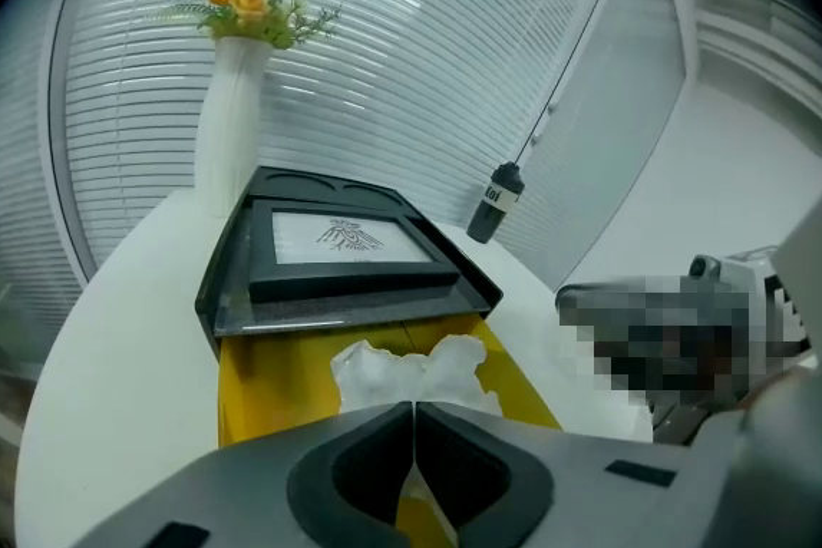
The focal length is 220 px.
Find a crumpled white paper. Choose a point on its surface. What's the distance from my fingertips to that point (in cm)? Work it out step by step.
Where the fingertips would meet: at (426, 395), depth ≈ 11.0 cm
Crumpled white paper: at (411, 366), depth ≈ 12.3 cm
Ahead = object depth - fingertip depth = 12.3 - 11.0 = 1.3 cm
Right of the fingertips ≈ -0.9 cm
Down from the fingertips ≈ -1.2 cm
Straight-line distance = √(ahead² + right² + down²) = √(1.3² + (-0.9)² + (-1.2)²) = 2.0 cm
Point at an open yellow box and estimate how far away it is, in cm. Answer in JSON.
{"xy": [263, 393], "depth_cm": 11.5}
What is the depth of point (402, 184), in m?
0.470
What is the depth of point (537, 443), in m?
0.057
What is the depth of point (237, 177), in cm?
21.9
